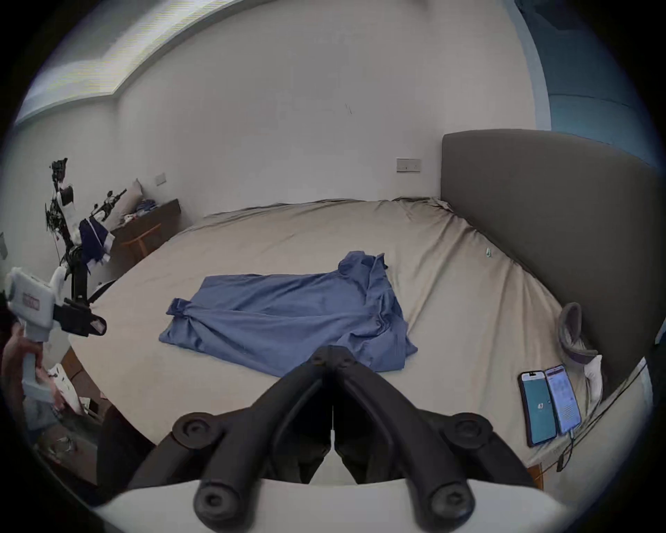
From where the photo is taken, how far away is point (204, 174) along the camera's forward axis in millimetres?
1316

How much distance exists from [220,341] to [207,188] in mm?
1542

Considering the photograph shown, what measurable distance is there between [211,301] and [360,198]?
3.895 ft

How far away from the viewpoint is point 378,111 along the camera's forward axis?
1.024m

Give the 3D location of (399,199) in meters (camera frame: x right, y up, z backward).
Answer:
(0.486, 0.495, -1.331)

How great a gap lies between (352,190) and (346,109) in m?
0.580

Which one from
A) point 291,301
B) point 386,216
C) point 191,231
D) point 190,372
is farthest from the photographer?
point 191,231

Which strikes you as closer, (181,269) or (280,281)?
(280,281)

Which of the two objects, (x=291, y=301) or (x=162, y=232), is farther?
(x=162, y=232)

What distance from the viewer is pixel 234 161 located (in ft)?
4.145

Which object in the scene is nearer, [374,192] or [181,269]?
[181,269]

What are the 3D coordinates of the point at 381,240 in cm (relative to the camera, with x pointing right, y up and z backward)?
(19.3, 10.7, -76.7)

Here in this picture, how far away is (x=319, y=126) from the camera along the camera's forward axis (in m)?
1.114

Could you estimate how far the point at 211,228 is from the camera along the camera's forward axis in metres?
1.158

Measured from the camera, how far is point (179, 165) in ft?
4.134

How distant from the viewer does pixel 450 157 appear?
0.991 metres

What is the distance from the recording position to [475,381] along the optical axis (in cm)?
25.3

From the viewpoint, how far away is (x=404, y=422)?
4.8cm

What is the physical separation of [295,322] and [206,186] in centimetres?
159.5

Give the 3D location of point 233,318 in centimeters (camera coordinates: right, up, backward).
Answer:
(-24.7, -12.7, -44.0)

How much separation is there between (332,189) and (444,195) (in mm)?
798

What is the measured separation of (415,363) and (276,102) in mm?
1588

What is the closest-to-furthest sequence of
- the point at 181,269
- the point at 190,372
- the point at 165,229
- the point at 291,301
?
the point at 190,372
the point at 291,301
the point at 181,269
the point at 165,229
